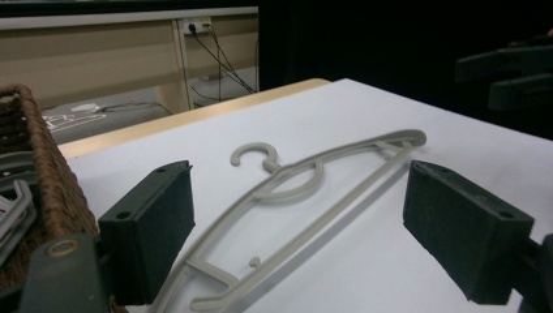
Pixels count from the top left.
<question>which one is more distant the spot at (172, 161) or the spot at (132, 111)
Answer in JSON.</question>
<answer>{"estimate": "spot at (132, 111)"}</answer>
<question>What's the depth to the spot at (334, 163) (cm)? A rough figure will do. Answer in JSON.</question>
<answer>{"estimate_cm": 40}</answer>
<question>The spot at (208, 141) or the spot at (204, 243), which one's closer? Answer in JSON.</question>
<answer>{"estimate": "spot at (204, 243)"}</answer>
<question>How much more depth does the spot at (449, 144) have than the spot at (513, 243) (cm)? A rough figure will do. Answer in JSON.</question>
<answer>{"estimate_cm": 38}</answer>
